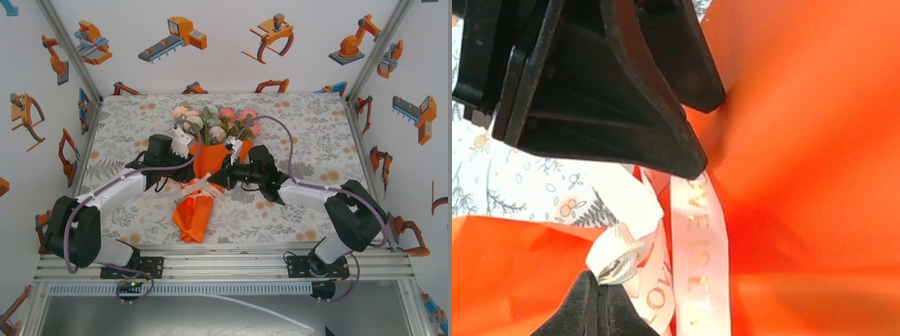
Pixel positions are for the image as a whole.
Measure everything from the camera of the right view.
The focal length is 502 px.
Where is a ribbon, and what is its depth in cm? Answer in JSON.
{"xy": [698, 261], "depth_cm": 21.3}
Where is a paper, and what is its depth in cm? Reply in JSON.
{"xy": [859, 110], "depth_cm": 19.3}
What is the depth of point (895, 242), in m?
0.19
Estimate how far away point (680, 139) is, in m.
0.19
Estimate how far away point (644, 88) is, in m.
0.16
